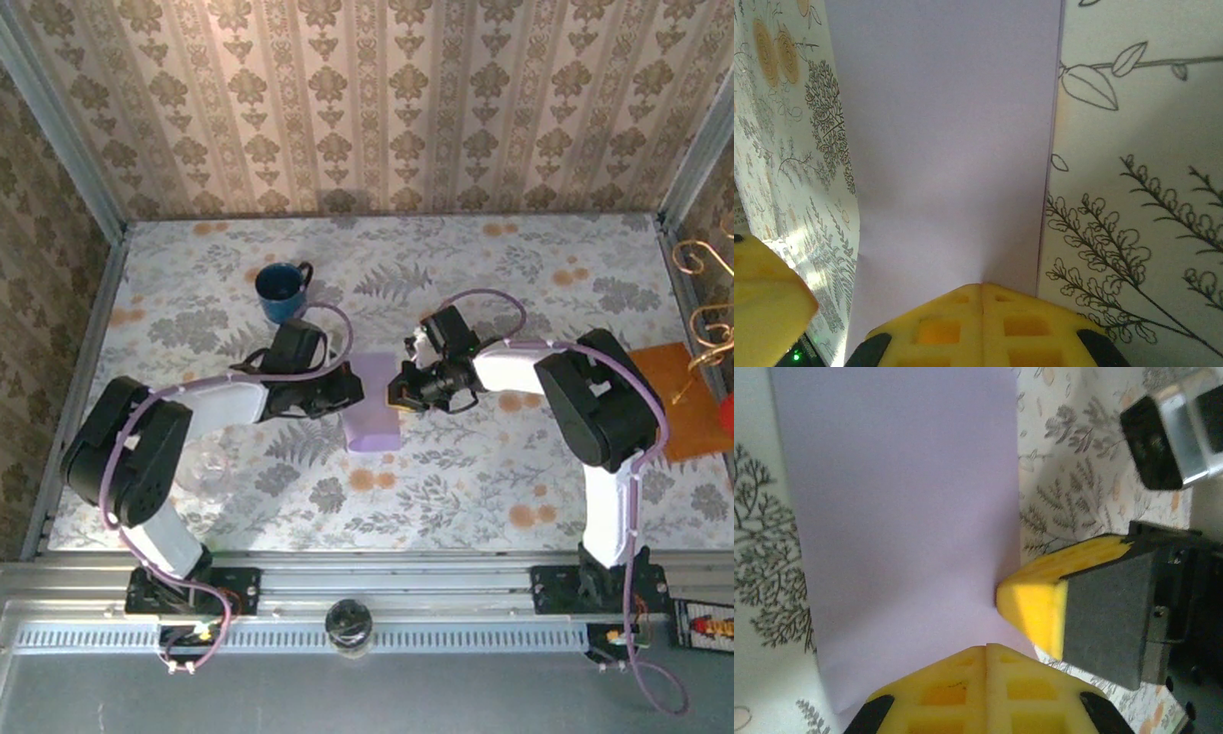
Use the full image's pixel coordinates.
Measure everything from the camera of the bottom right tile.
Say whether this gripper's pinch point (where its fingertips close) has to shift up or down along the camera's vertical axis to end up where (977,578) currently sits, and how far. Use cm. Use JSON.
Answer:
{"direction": "up", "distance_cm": 2.2}

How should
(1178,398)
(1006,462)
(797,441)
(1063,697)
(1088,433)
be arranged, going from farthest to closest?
1. (1088,433)
2. (1006,462)
3. (1178,398)
4. (797,441)
5. (1063,697)

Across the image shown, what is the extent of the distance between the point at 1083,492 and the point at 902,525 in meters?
0.124

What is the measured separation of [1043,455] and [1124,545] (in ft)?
0.209

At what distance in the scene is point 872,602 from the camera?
0.107m

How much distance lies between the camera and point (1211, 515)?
0.126 m

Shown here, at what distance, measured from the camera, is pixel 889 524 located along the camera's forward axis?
10.8 cm

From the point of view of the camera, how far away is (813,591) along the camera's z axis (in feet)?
0.307

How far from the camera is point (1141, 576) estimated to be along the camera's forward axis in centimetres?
11.1

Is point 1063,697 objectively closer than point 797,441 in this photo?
Yes

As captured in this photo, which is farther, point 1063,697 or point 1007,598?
point 1007,598

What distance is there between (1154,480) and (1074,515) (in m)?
0.052

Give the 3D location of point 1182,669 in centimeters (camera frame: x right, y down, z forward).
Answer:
(8.2, 4.9, 12.0)

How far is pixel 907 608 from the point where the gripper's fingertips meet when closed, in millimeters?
40

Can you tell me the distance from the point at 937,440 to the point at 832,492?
4.5 cm

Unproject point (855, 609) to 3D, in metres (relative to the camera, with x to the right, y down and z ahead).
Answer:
(-0.044, 0.020, 0.103)

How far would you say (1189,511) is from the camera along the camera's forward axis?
13.06 inches

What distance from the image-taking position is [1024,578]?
0.136m

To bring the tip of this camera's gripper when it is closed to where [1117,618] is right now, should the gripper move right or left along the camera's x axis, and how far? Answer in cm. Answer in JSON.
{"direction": "right", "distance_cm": 5.2}

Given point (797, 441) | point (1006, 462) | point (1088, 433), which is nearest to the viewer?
point (797, 441)

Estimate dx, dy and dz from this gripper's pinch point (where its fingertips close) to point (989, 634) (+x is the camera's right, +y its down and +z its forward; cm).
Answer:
(0.2, 0.7, 5.3)

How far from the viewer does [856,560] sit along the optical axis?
0.333ft

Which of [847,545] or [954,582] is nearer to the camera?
[847,545]

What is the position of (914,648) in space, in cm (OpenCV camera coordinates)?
(-2.7, 4.0, 12.0)

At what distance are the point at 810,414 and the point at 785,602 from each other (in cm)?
5.7

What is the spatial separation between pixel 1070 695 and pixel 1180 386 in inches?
4.53

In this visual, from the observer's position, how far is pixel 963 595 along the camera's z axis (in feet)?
0.438
